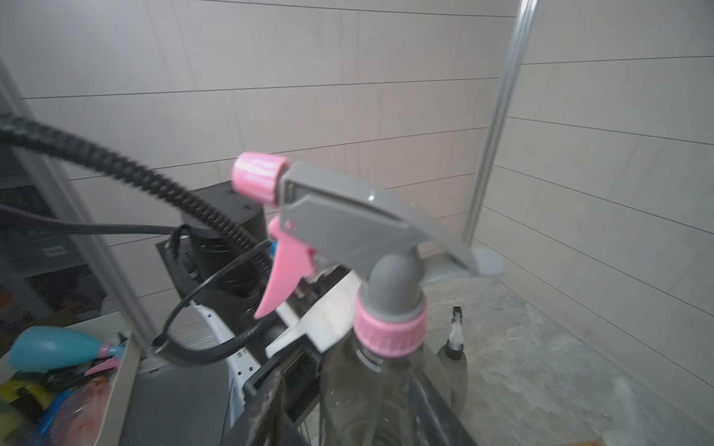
[request] How long would a straight line from the collar seen at column 391, row 329 to the spot at column 323, row 131 be?
A) 14.1 inches
B) 21.8 inches
C) 33.8 inches
[reply] B
[request] How long would a straight line from the spot at column 489, row 368 to the spot at column 179, row 88 be?
A) 10.3 inches
B) 18.6 inches
C) 5.7 inches
D) 33.6 inches
[reply] D
[request] How long would a straight line from the spot at column 611, row 218 to the spot at column 404, row 61 be?
A) 22.3 inches
B) 44.3 inches
C) 88.3 inches
[reply] A
[request] How long would a straight line from the spot at column 465, row 104 to the spot at column 59, row 31 be?
A) 91.2 inches
B) 54.5 inches
C) 32.6 inches
D) 19.5 inches
[reply] C
[request] What is the depth value of the collar seen at column 391, row 329?
A) 0.4 inches
B) 3.9 inches
C) 0.9 inches
D) 1.9 inches
[reply] B
